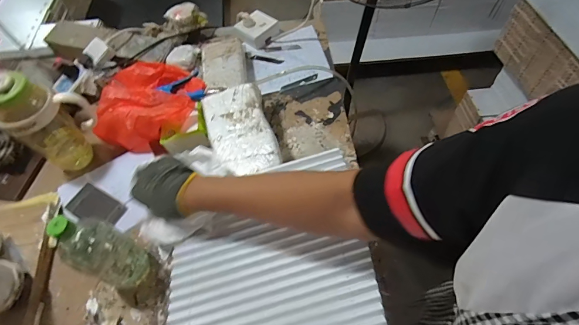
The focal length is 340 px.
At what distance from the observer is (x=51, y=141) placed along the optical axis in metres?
0.732

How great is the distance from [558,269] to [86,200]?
75.4cm

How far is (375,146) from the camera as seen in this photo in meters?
1.630

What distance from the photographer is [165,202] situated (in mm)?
516

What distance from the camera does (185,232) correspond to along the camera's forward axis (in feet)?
1.770

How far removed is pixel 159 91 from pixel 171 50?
0.615 ft

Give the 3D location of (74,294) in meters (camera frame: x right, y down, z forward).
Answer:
(-0.391, 0.239, 0.624)

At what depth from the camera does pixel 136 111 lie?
28.47 inches

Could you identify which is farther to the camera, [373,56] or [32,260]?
[373,56]

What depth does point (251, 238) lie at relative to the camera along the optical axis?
527mm

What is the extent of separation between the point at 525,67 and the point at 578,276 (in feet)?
3.506

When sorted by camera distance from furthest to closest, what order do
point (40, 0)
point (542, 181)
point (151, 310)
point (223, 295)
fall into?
point (40, 0)
point (151, 310)
point (223, 295)
point (542, 181)

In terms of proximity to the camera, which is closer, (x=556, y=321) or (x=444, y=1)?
(x=556, y=321)

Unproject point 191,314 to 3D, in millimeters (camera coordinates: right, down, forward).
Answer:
(-136, 212, 480)

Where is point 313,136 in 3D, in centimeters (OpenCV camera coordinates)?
(5.2, -5.6, 74.0)

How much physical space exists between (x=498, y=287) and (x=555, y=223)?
70 mm

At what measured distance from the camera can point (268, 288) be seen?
0.488m

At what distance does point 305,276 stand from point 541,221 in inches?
13.36

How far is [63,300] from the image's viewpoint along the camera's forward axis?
62.1 cm

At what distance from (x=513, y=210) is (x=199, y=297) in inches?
16.41

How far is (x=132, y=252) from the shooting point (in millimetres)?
594

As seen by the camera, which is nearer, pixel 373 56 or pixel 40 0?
pixel 373 56

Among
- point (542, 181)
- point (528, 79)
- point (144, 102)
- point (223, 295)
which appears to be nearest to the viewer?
point (542, 181)
